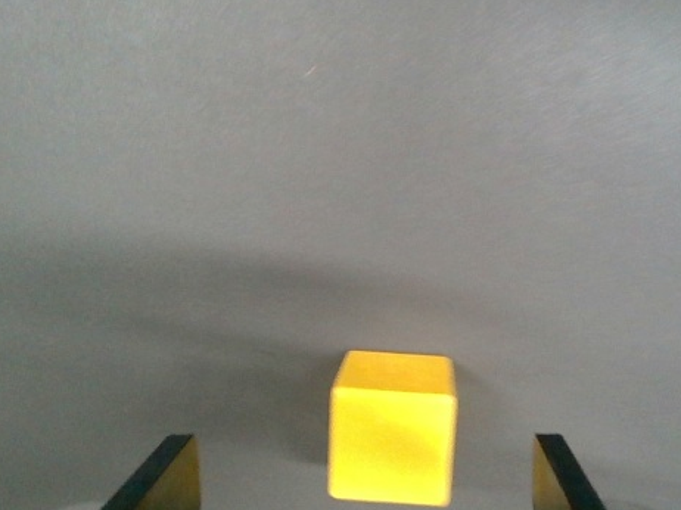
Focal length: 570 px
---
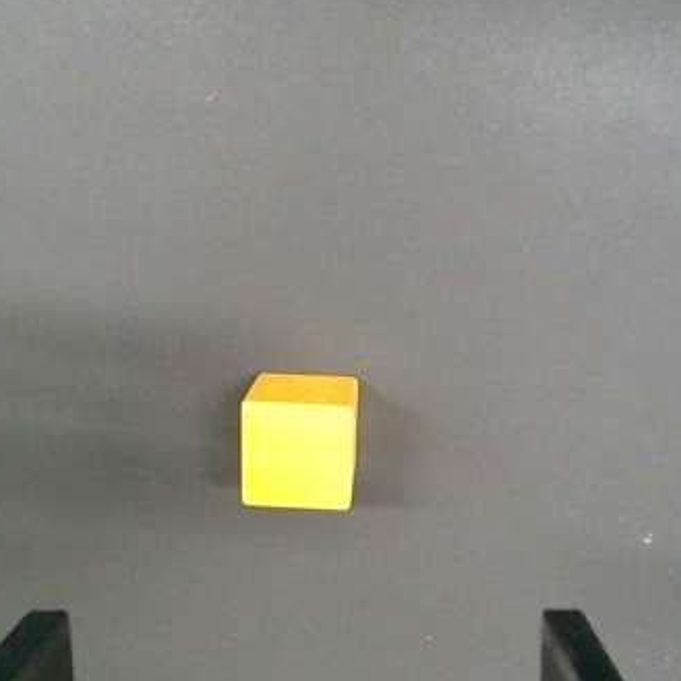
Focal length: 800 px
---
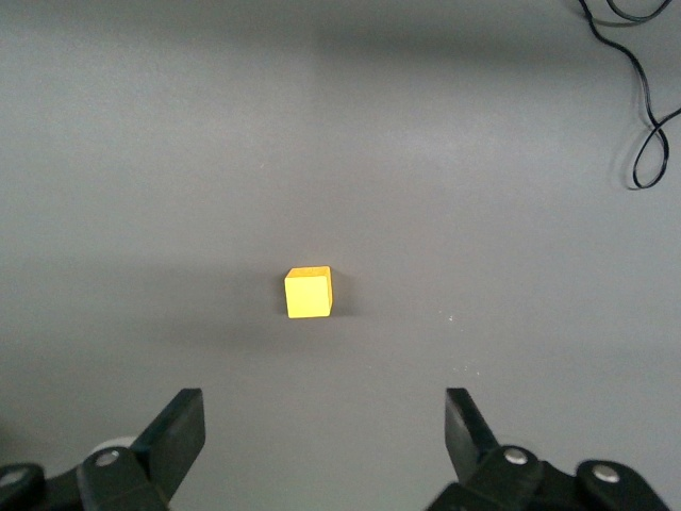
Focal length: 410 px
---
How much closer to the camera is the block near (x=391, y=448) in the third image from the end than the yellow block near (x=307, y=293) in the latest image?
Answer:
25.3cm
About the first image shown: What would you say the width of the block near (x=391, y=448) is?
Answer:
around 5.3cm
